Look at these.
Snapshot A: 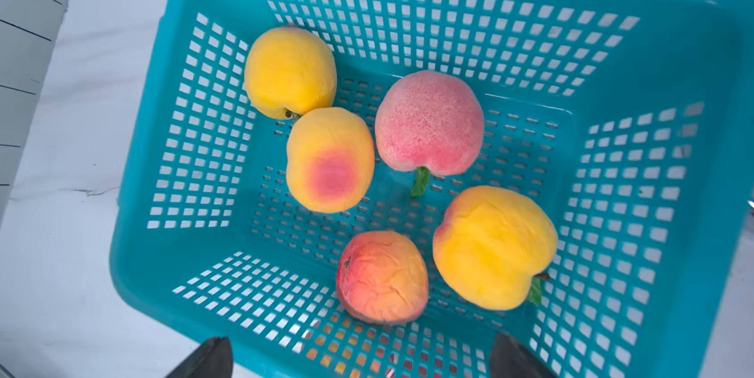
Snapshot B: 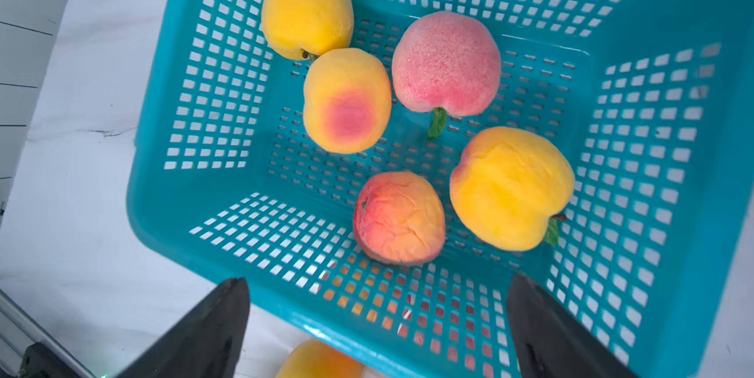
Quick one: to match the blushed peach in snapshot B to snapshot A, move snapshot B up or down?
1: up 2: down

2

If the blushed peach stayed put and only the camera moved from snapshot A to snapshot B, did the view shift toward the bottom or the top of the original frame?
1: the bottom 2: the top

1

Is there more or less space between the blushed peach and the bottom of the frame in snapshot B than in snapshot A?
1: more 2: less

1

